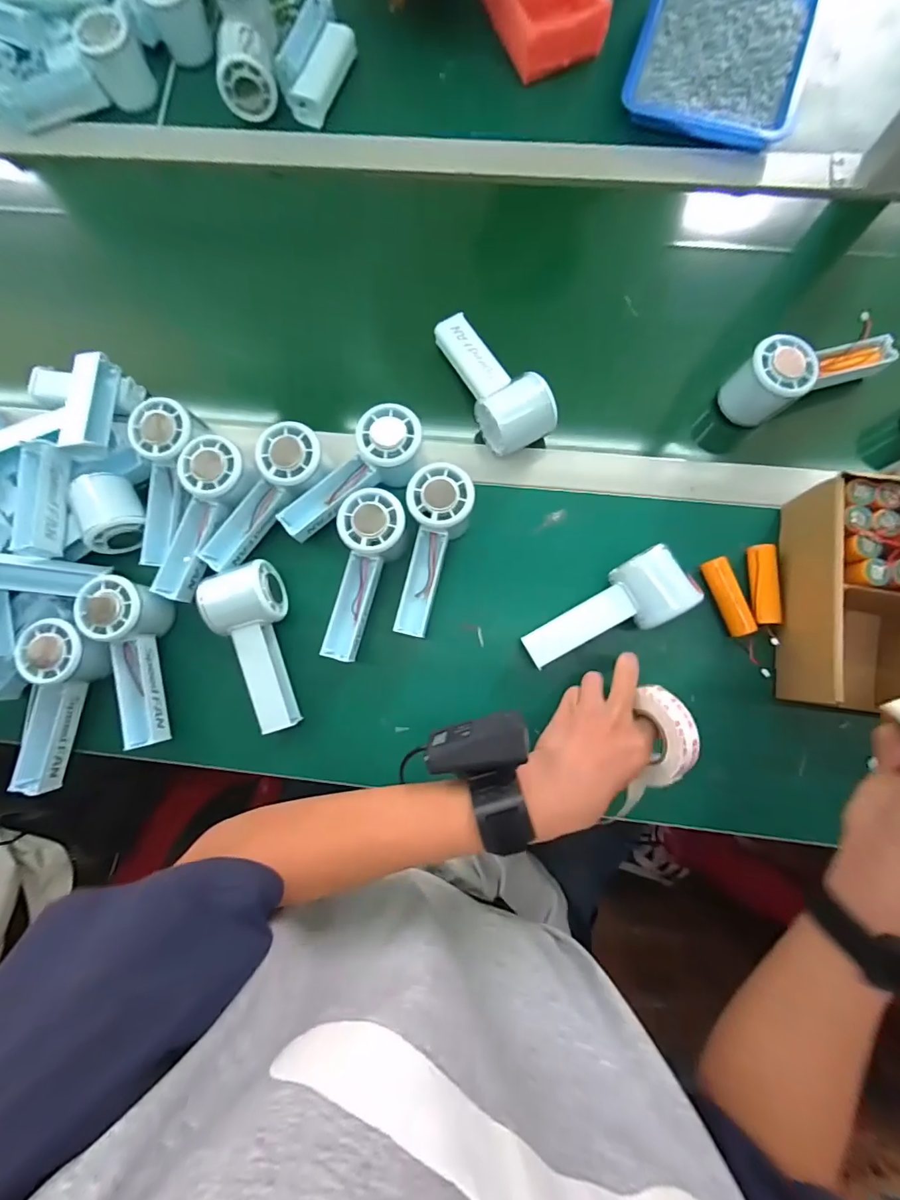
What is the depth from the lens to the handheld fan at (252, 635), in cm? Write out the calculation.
Opposite edges: (232, 569), (294, 726)
Physical size parallel to the image plane ≈ 15.6 cm
Apparent size = √((294 - 232)² + (726 - 569)²) = 169 px
Focal length ≈ 470 px
Distance from the camera = focal length · physical size / apparent size = 470 · 15.6 / 169 = 43.4 cm
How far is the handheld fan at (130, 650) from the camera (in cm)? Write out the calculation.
Opposite edges: (101, 573), (166, 742)
Physical size parallel to the image plane ≈ 16.2 cm
Apparent size = √((166 - 101)² + (742 - 573)²) = 181 px
Distance from the camera = focal length · physical size / apparent size = 470 · 16.2 / 181 = 42.1 cm
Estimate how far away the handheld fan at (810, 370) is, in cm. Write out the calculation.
Opposite edges: (718, 411), (891, 335)
Physical size parallel to the image plane ≈ 17.4 cm
Apparent size = √((891 - 718)² + (411 - 335)²) = 189 px
Distance from the camera = focal length · physical size / apparent size = 470 · 17.4 / 189 = 43.3 cm
